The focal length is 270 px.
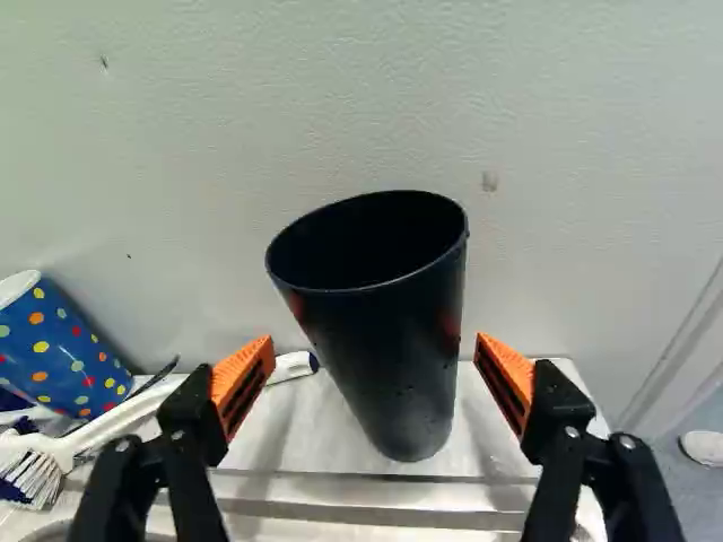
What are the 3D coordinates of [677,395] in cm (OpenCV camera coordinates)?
(30.2, 11.1, 25.5)

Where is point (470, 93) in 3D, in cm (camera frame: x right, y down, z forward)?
(5.1, -9.6, 13.6)

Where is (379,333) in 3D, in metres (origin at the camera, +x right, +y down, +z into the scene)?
(0.003, 0.019, 0.098)

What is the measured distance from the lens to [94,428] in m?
0.232

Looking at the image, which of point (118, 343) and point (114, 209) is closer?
point (114, 209)

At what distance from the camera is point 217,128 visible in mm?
156

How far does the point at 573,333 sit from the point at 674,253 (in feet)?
0.280

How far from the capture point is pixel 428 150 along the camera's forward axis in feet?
0.502

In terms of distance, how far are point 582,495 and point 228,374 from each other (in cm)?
21.6

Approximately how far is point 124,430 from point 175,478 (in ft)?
0.798

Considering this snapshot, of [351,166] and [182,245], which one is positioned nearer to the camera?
[351,166]

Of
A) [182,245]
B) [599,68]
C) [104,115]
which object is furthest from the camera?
[182,245]

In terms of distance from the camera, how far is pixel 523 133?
144mm

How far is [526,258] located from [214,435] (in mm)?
208

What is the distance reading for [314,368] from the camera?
0.268 m

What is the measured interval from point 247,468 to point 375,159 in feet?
0.803

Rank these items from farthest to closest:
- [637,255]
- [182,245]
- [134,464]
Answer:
[182,245] → [637,255] → [134,464]

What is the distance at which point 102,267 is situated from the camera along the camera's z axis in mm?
231

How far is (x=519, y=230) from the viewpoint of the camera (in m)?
0.176

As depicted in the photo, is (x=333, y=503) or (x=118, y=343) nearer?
(x=333, y=503)

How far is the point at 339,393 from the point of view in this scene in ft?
0.815

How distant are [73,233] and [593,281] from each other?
0.401 metres

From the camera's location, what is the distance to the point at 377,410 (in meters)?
0.137
